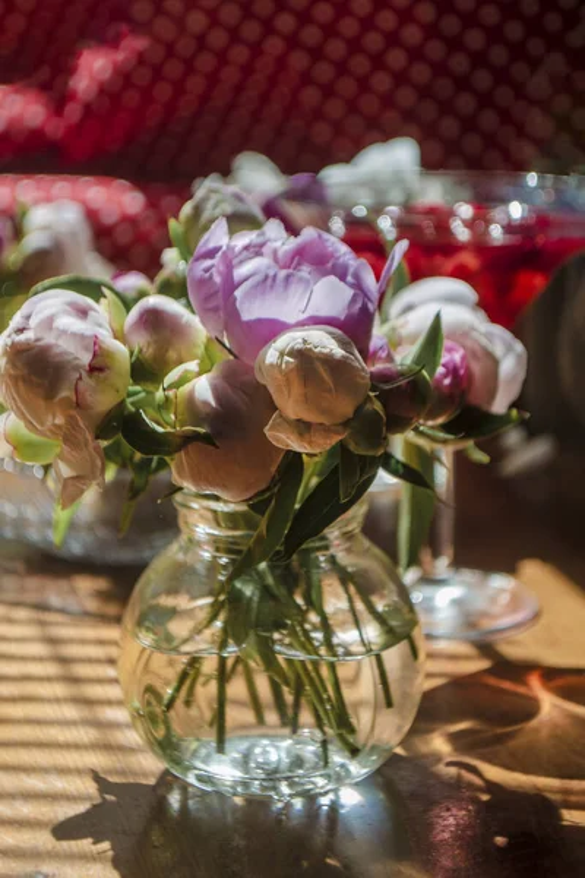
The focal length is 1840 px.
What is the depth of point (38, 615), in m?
1.10
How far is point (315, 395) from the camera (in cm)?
72.6
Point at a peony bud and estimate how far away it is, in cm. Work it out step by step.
Pixel: (230, 432)
Opposite edges: (227, 499), (228, 360)
Apparent size = √((228 - 227)² + (499 - 360)²) = 139 px
Real size ≈ 5.7 cm
Depth = focal length · real size / apparent size = 1840 · 5.7 / 139 = 75.5 cm
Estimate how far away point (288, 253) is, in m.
0.77
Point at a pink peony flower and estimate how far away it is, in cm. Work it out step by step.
Pixel: (281, 286)
Opposite edges: (187, 281), (385, 289)
Apparent size = √((385 - 187)² + (289 - 281)²) = 198 px
Real size ≈ 8.2 cm
Depth = focal length · real size / apparent size = 1840 · 8.2 / 198 = 76.2 cm
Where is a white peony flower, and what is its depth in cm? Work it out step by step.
Pixel: (468, 334)
Opposite edges: (408, 286), (519, 391)
Apparent size = √((519 - 408)² + (391 - 286)²) = 153 px
Real size ≈ 7.1 cm
Depth = focal length · real size / apparent size = 1840 · 7.1 / 153 = 85.4 cm
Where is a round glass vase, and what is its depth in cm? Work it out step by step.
Pixel: (271, 656)
Opposite edges: (125, 615), (420, 697)
Apparent size = √((420 - 125)² + (697 - 615)²) = 306 px
Real size ≈ 14.0 cm
Depth = focal length · real size / apparent size = 1840 · 14.0 / 306 = 84.2 cm
